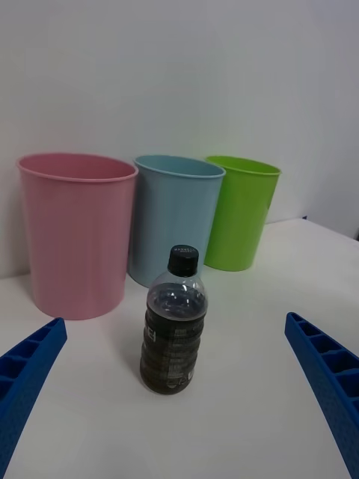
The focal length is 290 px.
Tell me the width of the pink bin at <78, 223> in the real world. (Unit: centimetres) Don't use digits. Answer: fourteen centimetres
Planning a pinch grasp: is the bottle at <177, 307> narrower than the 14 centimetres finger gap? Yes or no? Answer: yes
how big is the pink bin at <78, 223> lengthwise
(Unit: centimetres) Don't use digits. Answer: twenty-six centimetres
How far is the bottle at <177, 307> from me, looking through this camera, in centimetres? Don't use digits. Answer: thirty-one centimetres
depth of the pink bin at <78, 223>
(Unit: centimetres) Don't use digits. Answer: thirty-eight centimetres
